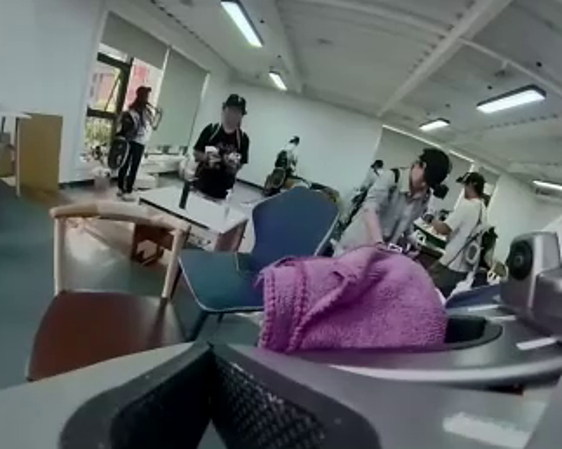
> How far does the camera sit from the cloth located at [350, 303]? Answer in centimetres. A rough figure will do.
The camera depth at the cloth located at [350, 303] is 11 centimetres.
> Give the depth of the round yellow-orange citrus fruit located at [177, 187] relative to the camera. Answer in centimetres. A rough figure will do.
No round yellow-orange citrus fruit in view, so I can't say.
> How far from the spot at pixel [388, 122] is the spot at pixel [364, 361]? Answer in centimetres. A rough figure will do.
The distance separating the spot at pixel [364, 361] and the spot at pixel [388, 122] is roughly 635 centimetres.
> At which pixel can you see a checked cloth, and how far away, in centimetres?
I can't tell, because I don't see any checked cloth.
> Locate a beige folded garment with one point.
I can't tell, because I don't see any beige folded garment.
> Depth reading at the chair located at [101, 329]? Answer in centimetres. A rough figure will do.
The camera is separated from the chair located at [101, 329] by 53 centimetres.
